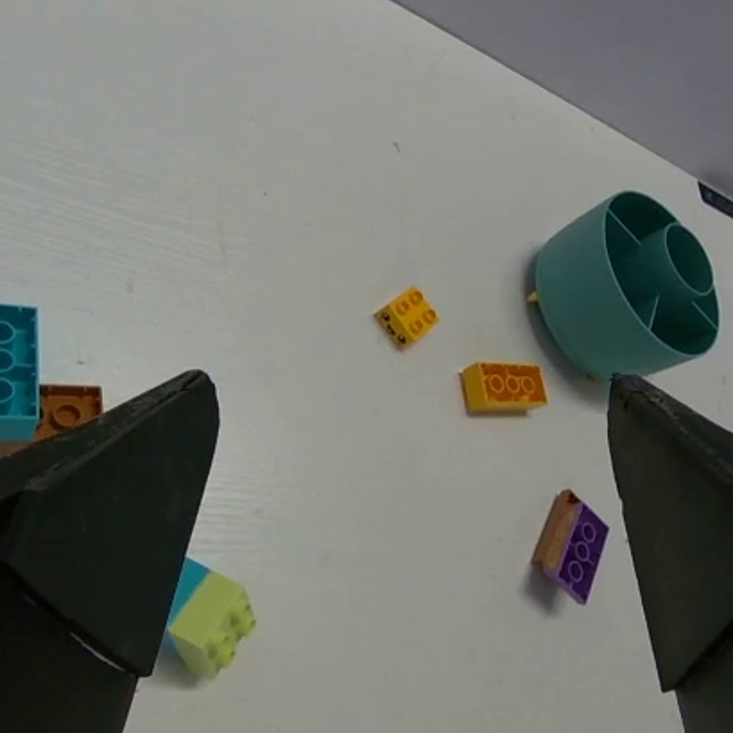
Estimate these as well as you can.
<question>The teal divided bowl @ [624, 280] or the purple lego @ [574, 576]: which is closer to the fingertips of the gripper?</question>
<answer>purple lego</answer>
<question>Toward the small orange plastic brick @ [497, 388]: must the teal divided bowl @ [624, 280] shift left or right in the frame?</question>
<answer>left</answer>
